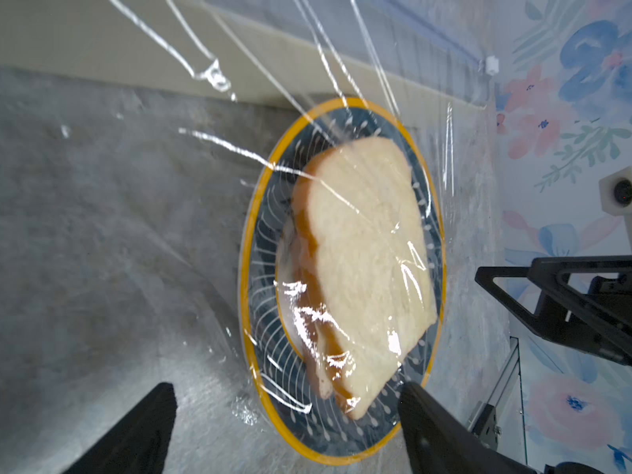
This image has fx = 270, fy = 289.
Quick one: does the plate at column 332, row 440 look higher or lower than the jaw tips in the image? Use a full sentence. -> In the image, the plate at column 332, row 440 appears lower than the jaw tips.
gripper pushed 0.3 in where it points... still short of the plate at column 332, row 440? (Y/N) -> Y
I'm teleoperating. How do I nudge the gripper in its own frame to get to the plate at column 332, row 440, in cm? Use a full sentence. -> Measured from the fingertips in the gripper's own frame, the plate at column 332, row 440 lies 2.3 cm right, 6.4 cm down and 1.9 cm forward.
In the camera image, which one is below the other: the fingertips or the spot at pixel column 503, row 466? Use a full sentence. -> The spot at pixel column 503, row 466 appears below the fingertips in the camera image.
